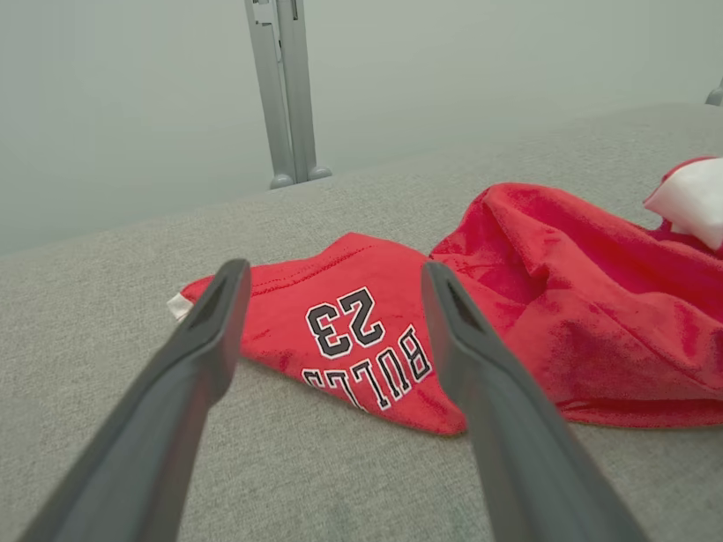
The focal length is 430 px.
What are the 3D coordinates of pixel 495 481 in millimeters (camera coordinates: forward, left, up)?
(70, -21, -33)

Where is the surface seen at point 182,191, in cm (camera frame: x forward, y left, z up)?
(65.0, 28.0, 12.5)

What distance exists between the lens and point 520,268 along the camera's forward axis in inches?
9.34

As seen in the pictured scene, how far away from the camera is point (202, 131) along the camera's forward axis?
2.001 ft

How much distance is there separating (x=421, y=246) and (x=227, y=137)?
0.446 metres

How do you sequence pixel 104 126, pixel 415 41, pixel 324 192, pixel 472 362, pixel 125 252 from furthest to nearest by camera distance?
pixel 415 41, pixel 104 126, pixel 324 192, pixel 125 252, pixel 472 362

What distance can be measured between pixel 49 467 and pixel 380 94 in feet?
2.150

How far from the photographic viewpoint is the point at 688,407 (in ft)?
0.637

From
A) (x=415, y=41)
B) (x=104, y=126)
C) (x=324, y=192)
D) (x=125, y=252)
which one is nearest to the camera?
(x=125, y=252)

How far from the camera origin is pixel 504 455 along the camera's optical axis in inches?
2.64

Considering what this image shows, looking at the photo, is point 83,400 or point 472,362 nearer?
point 472,362

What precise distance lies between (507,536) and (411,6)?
2.340 feet

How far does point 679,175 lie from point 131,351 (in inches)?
11.55

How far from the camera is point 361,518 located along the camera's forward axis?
0.174 metres

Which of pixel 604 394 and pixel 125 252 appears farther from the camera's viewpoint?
pixel 125 252

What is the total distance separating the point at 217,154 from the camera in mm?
640

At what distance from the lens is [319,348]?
21.0 centimetres

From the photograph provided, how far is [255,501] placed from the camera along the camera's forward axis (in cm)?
17.8

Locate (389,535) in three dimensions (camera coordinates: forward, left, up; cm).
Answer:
(17.0, -1.1, -10.2)

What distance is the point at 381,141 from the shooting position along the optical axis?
2.445 feet

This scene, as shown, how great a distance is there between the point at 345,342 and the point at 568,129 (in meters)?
0.418

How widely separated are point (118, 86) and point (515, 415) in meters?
0.635

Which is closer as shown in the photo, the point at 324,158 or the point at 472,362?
the point at 472,362
